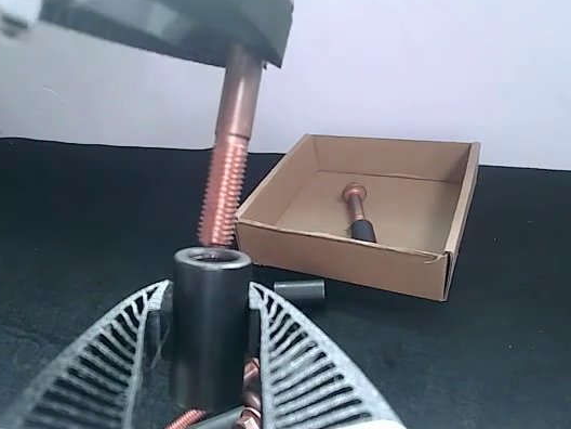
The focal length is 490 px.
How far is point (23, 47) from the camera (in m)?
0.63
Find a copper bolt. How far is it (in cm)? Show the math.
Position in the image: (230, 145)
Edges: (213, 244), (247, 52)
Span in the image = √((247 − 213)² + (244 − 52)²) = 195 px
True span ≈ 4.7 cm
Distance = focal length × true span ÷ span in the image = 490 × 4.7 ÷ 195 = 11.8 cm
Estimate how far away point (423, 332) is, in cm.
30.0
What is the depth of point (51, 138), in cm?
70.4
